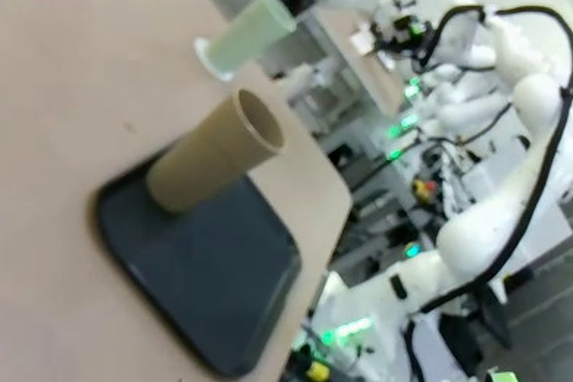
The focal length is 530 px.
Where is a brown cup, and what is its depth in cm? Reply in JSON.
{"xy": [241, 134], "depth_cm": 55.1}
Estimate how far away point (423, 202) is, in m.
2.411
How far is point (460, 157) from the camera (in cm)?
295.0
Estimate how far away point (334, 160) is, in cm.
245.6
